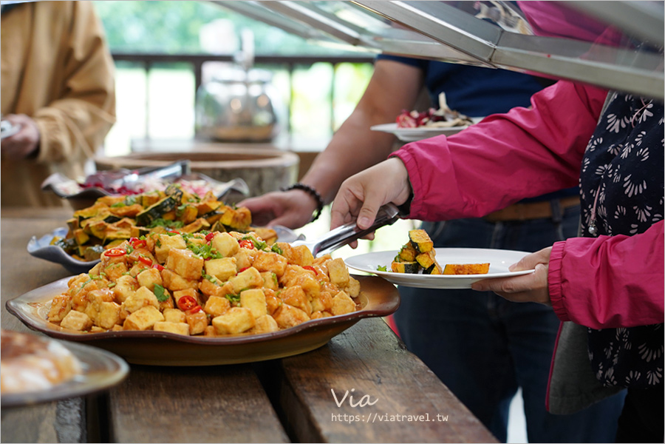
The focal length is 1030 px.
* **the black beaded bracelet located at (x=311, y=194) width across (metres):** 0.06
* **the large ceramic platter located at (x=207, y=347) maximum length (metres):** 0.37
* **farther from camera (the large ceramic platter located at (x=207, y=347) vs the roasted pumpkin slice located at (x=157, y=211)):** roasted pumpkin slice
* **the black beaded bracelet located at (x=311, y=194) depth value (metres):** 1.54
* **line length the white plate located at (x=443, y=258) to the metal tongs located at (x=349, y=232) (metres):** 0.12
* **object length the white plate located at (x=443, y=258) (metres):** 0.21
